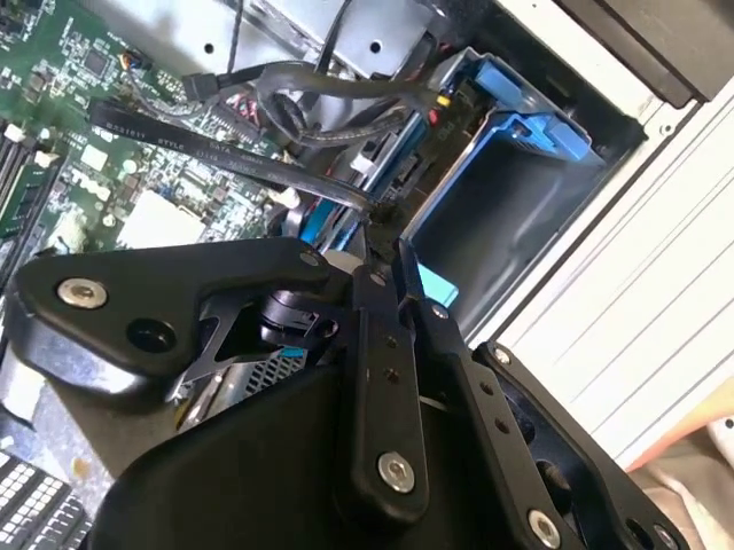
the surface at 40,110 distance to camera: 28.3 centimetres.
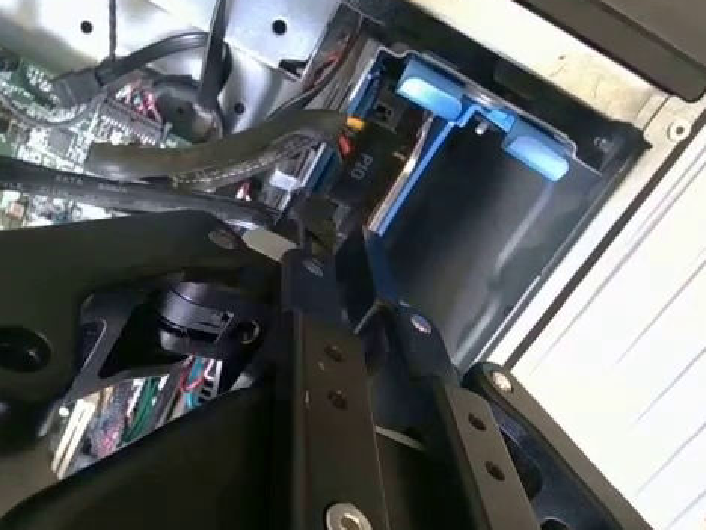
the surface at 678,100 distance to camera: 14.1 centimetres.
